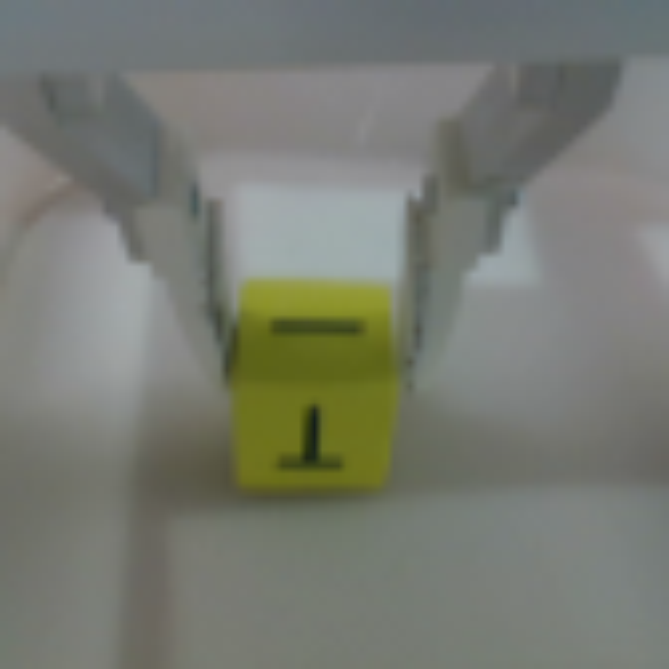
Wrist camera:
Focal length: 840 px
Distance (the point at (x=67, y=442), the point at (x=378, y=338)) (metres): 0.082
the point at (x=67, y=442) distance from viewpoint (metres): 0.204
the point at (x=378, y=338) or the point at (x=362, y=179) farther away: point at (x=362, y=179)
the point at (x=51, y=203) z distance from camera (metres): 0.271
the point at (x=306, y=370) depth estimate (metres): 0.171
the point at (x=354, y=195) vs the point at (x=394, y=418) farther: point at (x=354, y=195)
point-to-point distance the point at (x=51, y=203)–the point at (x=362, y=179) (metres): 0.104
